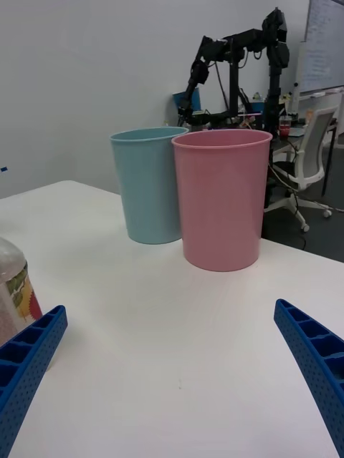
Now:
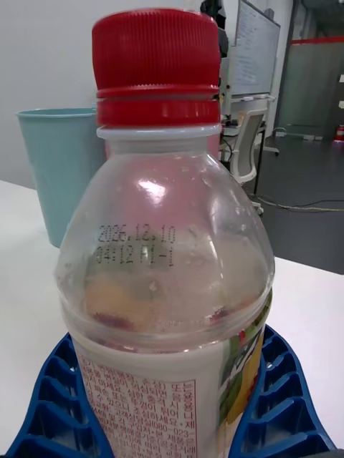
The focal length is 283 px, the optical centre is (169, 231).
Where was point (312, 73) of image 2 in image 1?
out of view
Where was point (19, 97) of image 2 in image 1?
[99, 112]
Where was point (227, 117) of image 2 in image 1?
[293, 116]
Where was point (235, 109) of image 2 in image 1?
[303, 107]
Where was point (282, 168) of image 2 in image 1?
out of view
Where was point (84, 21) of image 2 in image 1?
[155, 39]
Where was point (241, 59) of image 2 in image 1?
[311, 54]
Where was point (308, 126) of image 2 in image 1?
out of view
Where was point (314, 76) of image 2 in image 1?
out of view
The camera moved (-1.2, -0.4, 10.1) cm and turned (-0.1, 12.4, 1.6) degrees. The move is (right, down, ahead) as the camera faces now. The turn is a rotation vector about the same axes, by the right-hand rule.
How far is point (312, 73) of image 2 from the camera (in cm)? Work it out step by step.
Same point in image 1: out of view, so can't triangulate
Estimated depth ≈ 550.8 cm
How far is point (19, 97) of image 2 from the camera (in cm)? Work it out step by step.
Same point in image 1: (99, 112)
Lens distortion: small
Without the rotation = (99, 112) rotated by (0.1, -12.4, -1.6) degrees = (25, 104)
Disparity in y = 104 − 97 = 7 px, too small to triangulate
Estimated depth ≈ 147.7 cm
